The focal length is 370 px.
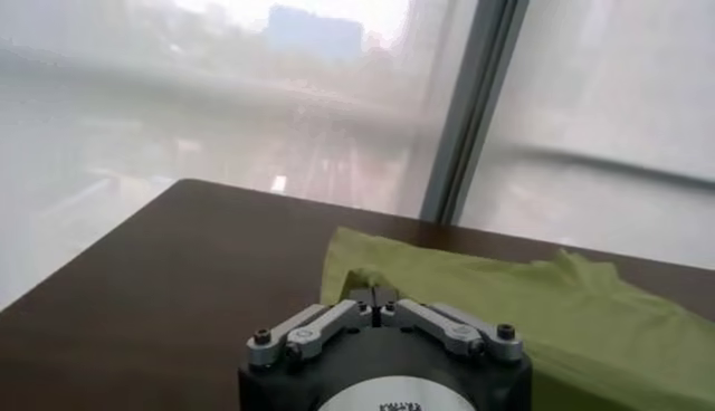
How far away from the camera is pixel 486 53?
753 mm

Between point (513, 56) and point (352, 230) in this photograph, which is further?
point (513, 56)

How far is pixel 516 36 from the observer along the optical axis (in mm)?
743

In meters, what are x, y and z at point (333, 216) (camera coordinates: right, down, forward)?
(-0.045, 0.016, 0.650)

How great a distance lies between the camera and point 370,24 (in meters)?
0.730

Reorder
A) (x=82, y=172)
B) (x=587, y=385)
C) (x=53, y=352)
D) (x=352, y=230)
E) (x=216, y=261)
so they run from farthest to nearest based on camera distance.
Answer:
(x=82, y=172) > (x=352, y=230) > (x=216, y=261) > (x=587, y=385) > (x=53, y=352)

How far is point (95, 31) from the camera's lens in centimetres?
72.6

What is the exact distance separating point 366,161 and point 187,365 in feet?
1.965

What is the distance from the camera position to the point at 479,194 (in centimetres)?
87.9

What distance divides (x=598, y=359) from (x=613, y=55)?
0.645 m

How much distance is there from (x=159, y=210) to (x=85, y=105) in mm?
422

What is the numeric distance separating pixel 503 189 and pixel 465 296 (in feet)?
1.507

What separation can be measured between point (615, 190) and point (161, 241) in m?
0.964

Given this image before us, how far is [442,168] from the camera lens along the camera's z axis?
0.841m

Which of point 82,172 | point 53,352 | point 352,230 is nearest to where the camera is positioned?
point 53,352

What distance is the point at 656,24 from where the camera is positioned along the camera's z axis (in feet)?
2.406

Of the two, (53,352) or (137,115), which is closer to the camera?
(53,352)

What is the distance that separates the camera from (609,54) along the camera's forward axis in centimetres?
75.8

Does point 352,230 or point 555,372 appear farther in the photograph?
point 352,230

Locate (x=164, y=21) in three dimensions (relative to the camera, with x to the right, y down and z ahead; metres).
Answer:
(-0.385, -0.367, 0.721)

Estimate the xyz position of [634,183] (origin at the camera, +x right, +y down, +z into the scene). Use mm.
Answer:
(655, -56, 867)

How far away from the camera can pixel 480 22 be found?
731 millimetres

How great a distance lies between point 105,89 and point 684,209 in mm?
1361
